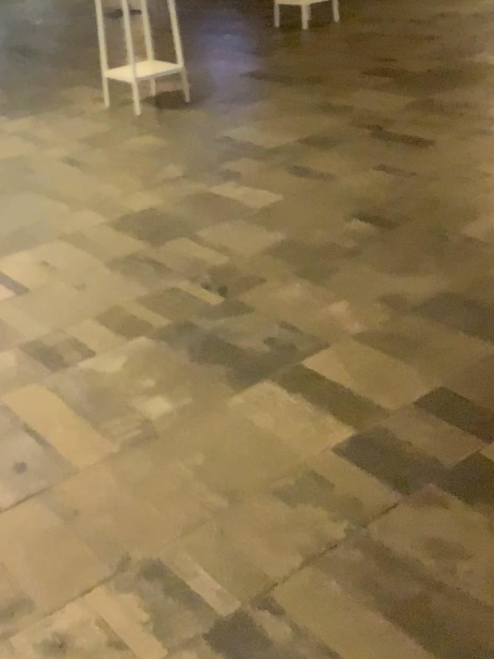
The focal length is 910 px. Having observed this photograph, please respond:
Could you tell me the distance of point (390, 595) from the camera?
2265mm

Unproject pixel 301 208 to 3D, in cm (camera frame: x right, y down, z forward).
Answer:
(28, -61, 461)

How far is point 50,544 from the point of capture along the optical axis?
2521 mm

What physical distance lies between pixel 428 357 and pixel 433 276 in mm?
655

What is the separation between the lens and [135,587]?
2.35m

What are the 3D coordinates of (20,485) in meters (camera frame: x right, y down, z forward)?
(-0.67, 0.46, 2.77)

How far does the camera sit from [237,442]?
2.88 metres

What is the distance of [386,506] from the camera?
8.38ft

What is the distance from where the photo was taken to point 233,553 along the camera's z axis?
8.00ft

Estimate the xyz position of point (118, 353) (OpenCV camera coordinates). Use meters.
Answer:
(-0.48, 0.09, 3.44)

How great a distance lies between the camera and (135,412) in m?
3.08

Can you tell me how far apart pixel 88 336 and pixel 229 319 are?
21.7 inches

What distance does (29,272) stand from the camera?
416 cm

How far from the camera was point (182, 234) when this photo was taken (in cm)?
443
